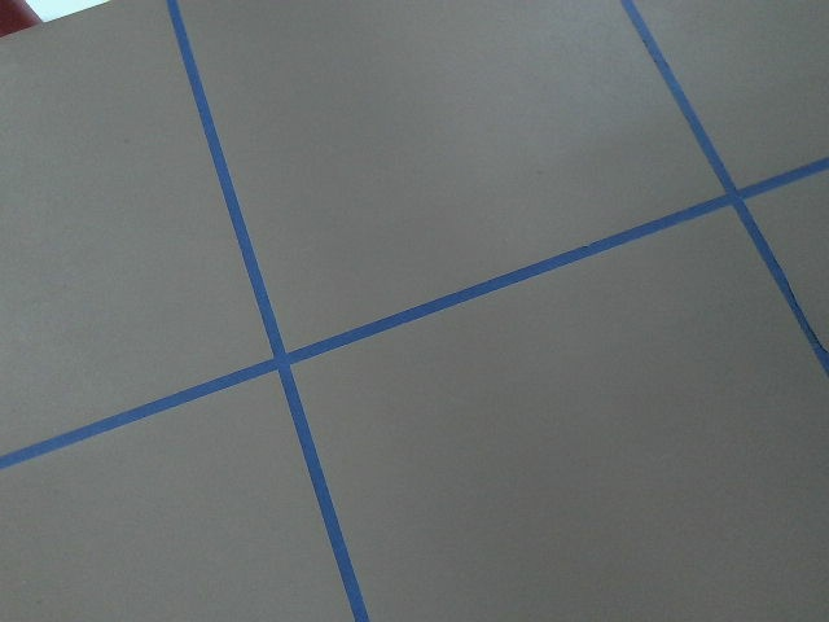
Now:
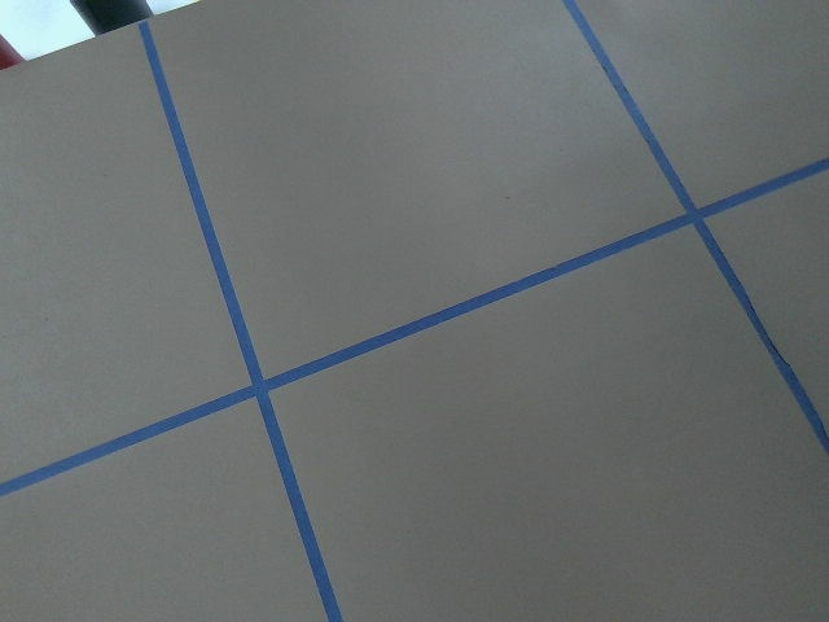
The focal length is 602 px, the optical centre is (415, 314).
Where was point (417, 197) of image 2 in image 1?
[447, 170]
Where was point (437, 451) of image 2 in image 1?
[462, 431]
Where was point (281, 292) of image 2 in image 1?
[305, 264]
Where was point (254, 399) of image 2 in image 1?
[276, 373]
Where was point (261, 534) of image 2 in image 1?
[280, 510]
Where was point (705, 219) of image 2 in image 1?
[745, 200]
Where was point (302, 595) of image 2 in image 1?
[321, 573]
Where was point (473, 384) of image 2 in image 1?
[501, 363]
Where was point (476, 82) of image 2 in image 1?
[510, 52]
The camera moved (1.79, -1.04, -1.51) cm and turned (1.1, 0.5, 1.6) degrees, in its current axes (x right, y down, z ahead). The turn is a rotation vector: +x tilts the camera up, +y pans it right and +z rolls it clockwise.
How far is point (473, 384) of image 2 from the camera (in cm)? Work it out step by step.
Match in image 1: (501, 363)
Lens distortion: small
Without the rotation = (501, 363) rotated by (-1.1, -0.5, -1.6) degrees = (497, 372)
Parallax in x = 497 − 473 = 24 px
Pixels from centre = 497 − 415 = 82 px
Depth = (focal length × move right − pixels from centre × move ahead) ÷ parallax = (602 × 1.79 − 82 × (-1.51)) ÷ 24 = (1077.58 − (-123.82)) ÷ 24 = 1201.4 ÷ 24 = 50.1 cm
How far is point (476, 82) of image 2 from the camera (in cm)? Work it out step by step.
Match in image 1: (510, 52)
Lens distortion: small
Without the rotation = (510, 52) rotated by (-1.1, -0.5, -1.6) degrees = (497, 64)
Parallax in x = 497 − 476 = 21 px
Pixels from centre = 497 − 415 = 82 px
Depth = (focal length × move right − pixels from centre × move ahead) ÷ parallax = (602 × 1.79 − 82 × (-1.51)) ÷ 21 = (1077.58 − (-123.82)) ÷ 21 = 1201.4 ÷ 21 = 57.2 cm
